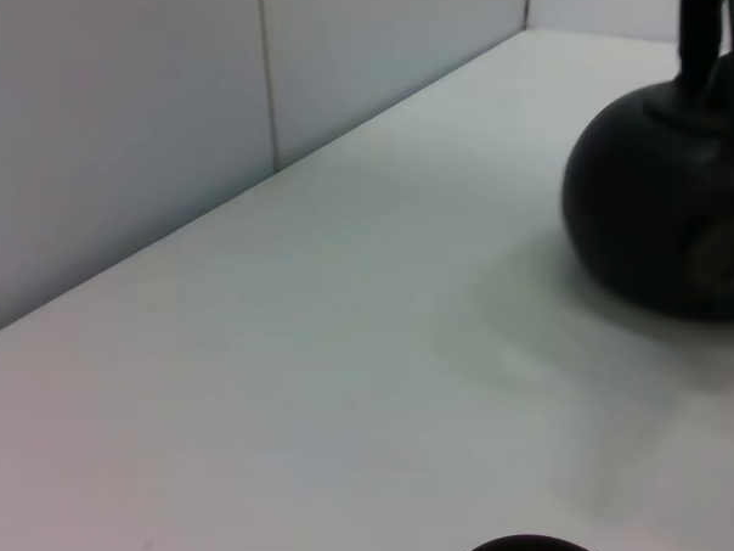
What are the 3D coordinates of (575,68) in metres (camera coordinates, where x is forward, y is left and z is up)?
(0.653, -0.182, 0.181)

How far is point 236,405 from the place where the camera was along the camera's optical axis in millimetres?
302

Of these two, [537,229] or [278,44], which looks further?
[278,44]

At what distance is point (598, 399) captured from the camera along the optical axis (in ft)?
0.978

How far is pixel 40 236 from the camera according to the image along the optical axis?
1.216 feet

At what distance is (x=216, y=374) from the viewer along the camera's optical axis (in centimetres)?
32.0

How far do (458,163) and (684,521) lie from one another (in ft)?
0.970

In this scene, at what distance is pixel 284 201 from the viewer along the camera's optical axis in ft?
1.501

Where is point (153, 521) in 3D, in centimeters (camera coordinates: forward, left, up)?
(25.5, 7.3, -8.4)

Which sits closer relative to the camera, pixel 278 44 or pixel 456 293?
pixel 456 293

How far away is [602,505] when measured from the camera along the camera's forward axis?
0.834ft

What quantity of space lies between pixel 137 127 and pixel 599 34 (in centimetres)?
51.3

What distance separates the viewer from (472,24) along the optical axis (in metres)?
0.672

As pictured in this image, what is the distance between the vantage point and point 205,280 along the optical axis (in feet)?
1.262

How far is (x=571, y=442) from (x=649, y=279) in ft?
0.281

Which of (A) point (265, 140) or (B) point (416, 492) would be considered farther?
(A) point (265, 140)

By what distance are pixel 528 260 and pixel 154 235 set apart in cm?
21.3
